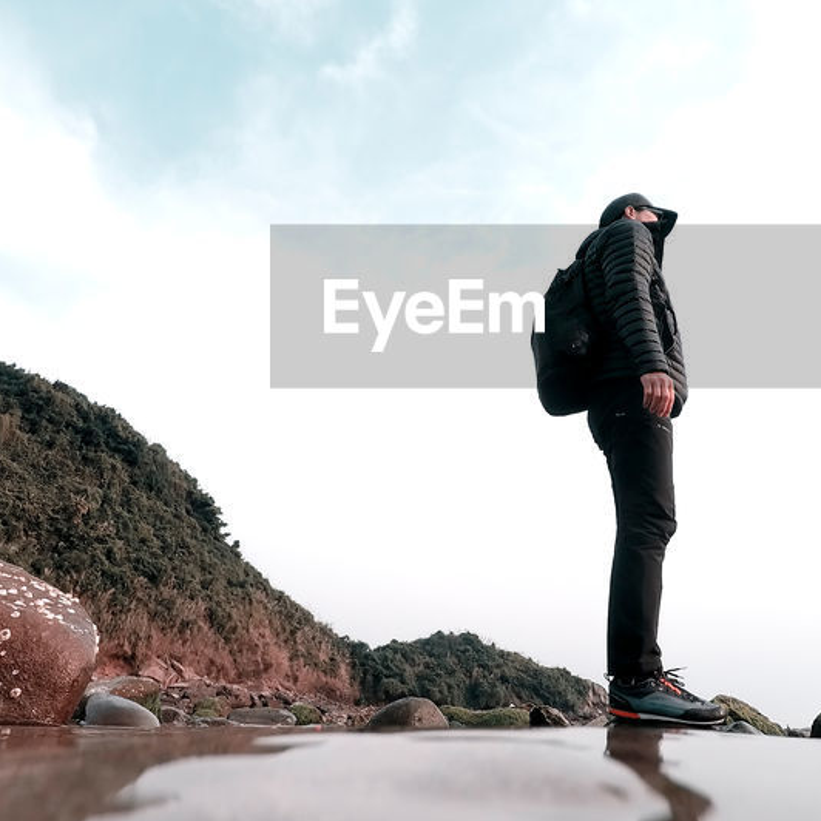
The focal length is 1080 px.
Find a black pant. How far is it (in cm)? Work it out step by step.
Position in the image: (635, 522)
Edges: (635, 380), (638, 676)
Size in pixels = sqrt((638 - 635)**2 + (676 - 380)**2) = 296 px
Real size ~ 86.8 cm
Depth = focal length * real size / size in pixels = 1080 * 86.8 / 296 = 316.7 cm
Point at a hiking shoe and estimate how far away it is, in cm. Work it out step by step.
Position in the image: (662, 702)
Edges: (608, 693), (726, 713)
Size in pixels = sqrt((726 - 608)**2 + (713 - 693)**2) = 120 px
Real size ~ 32.3 cm
Depth = focal length * real size / size in pixels = 1080 * 32.3 / 120 = 290.7 cm
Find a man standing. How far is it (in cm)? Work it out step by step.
Position in the image: (641, 451)
Edges: (628, 193), (648, 719)
Size in pixels = sqrt((648 - 628)**2 + (719 - 193)**2) = 526 px
Real size ~ 158.0 cm
Depth = focal length * real size / size in pixels = 1080 * 158.0 / 526 = 324.4 cm
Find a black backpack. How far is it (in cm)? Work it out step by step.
Position in the image: (567, 343)
Edges: (564, 417), (577, 258)
Size in pixels = sqrt((577 - 564)**2 + (417 - 258)**2) = 160 px
Real size ~ 50.2 cm
Depth = focal length * real size / size in pixels = 1080 * 50.2 / 160 = 338.9 cm
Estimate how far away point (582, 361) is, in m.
3.413
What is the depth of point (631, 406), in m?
3.290
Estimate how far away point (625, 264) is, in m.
3.361
